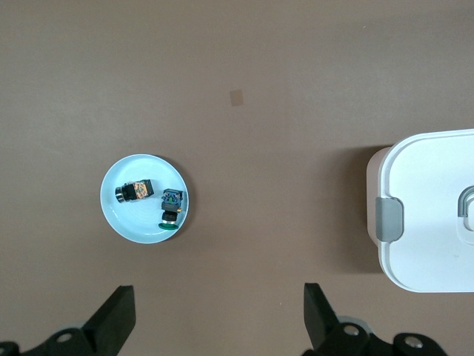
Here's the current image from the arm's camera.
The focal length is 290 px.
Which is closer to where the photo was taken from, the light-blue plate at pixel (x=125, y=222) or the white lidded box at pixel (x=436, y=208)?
The white lidded box

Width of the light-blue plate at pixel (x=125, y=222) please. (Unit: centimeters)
19 centimeters

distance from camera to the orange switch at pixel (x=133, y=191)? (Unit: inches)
22 inches

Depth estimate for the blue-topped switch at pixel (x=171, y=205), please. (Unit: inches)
22 inches

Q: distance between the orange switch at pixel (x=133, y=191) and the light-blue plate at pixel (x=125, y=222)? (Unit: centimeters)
8 centimeters

